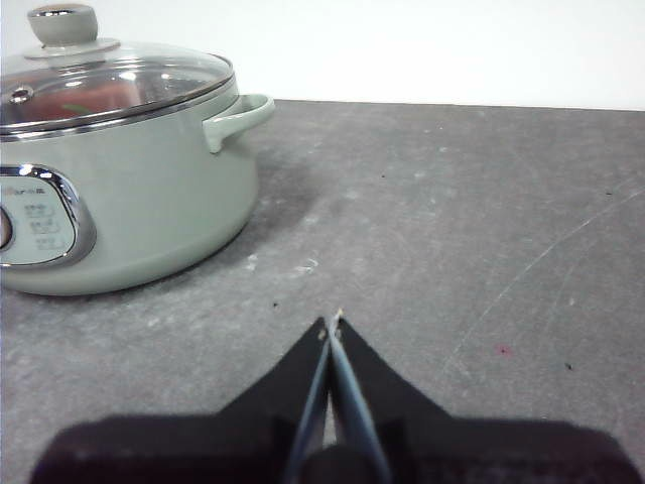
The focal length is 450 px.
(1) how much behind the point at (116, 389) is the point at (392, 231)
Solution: Approximately 5.4 inches
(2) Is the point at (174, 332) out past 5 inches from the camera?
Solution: Yes
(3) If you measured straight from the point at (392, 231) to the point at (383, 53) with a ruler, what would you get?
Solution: Approximately 17.2 inches
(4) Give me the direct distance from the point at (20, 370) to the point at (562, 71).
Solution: Approximately 28.9 inches
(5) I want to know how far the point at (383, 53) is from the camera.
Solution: Approximately 29.0 inches
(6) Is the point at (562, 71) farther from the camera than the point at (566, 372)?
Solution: Yes
